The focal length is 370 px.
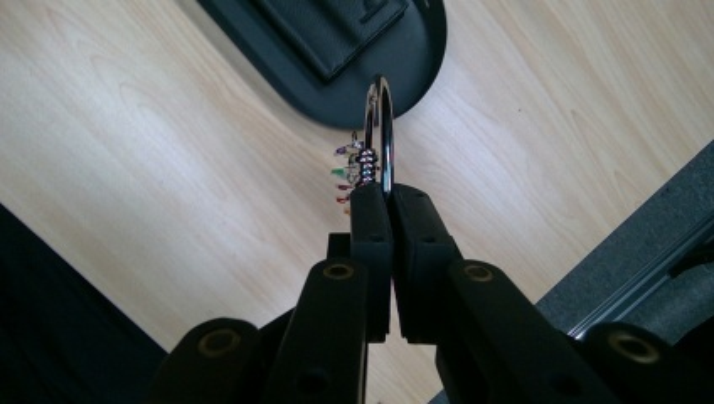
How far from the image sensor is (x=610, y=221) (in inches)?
14.20

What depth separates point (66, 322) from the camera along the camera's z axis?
1.136 feet

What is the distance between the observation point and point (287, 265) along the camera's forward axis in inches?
13.04

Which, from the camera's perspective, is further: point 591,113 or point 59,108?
point 591,113

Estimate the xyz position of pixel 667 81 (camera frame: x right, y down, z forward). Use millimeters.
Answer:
(300, -116, 350)

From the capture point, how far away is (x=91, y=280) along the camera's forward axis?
0.315 metres

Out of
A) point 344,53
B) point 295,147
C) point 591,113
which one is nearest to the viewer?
point 344,53

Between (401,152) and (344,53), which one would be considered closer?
(344,53)

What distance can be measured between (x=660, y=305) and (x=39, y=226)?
1508mm

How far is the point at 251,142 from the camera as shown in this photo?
12.45 inches

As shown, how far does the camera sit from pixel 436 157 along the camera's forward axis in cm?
33.5

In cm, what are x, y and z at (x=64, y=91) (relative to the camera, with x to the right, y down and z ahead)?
(-23.8, -9.0, 29.6)

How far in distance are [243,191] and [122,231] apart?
109 mm

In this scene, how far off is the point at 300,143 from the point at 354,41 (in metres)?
0.096

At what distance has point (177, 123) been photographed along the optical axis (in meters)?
0.308

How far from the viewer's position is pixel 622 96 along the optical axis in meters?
0.347

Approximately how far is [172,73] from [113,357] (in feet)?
0.935
